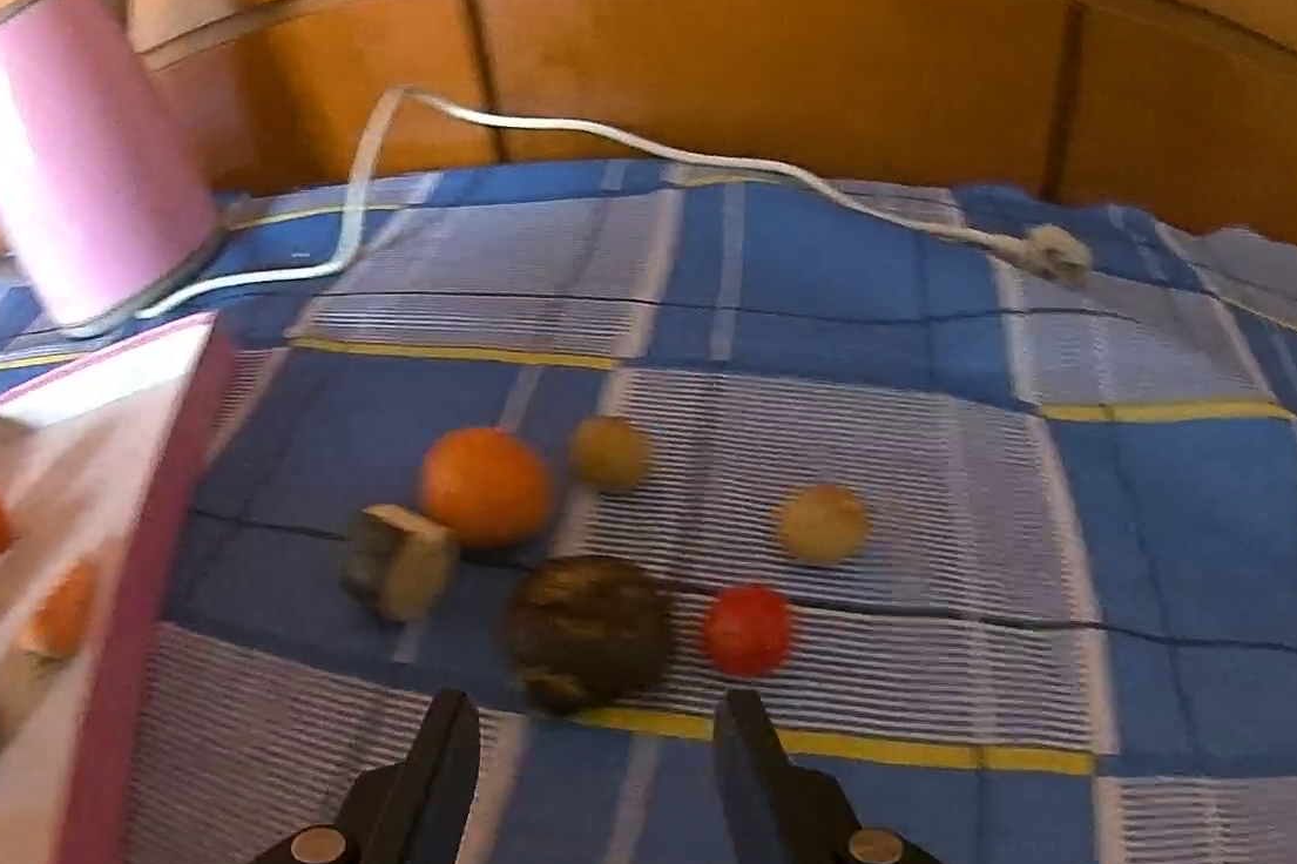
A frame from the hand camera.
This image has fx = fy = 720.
Q: Using the wrist camera's axes, express the position of the tray located at (142, 589) relative to the loose plug located at (1058, 249) as left/right, up/down and forward/back distances. Answer in cm.
A: Left: 39.8 cm, down: 16.3 cm, back: 8.2 cm
Q: The blue checked cloth located at (1198, 589) stays where it is. Does the tray located at (142, 589) need to be moved left or right to reach it?
A: Right
Q: Which side of the image would the loose plug move toward on its way to the small red fruit located at (749, 630), the left or the right?
A: Left
Q: Moving the dark round fruit located at (590, 630) toward the tray located at (142, 589): is that a move to the left or to the right in this view?
A: Left
Q: With an aperture of 8.8 cm, is the gripper too narrow for the dark round fruit located at (590, 630)? Answer yes or no.
A: No
Q: which direction in depth does the blue checked cloth located at (1198, 589) travel to get to the loose plug: farther from the camera or closer to it?
A: Farther
Q: Does moving the small red fruit located at (749, 630) to where the loose plug is mean moving it farther from the camera or closer to the camera?
A: Farther
